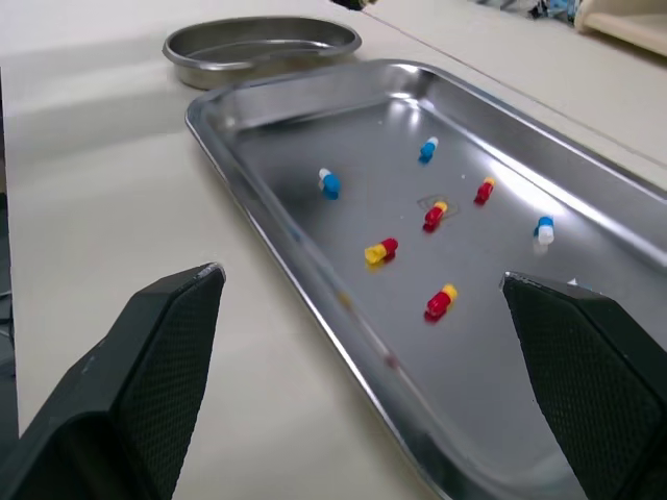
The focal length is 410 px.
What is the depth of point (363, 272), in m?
0.200
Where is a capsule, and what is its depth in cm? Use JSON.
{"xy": [380, 252], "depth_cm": 20.3}
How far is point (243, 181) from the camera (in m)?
0.209
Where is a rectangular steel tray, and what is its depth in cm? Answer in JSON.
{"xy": [448, 384], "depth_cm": 16.0}
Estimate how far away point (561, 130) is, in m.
0.309
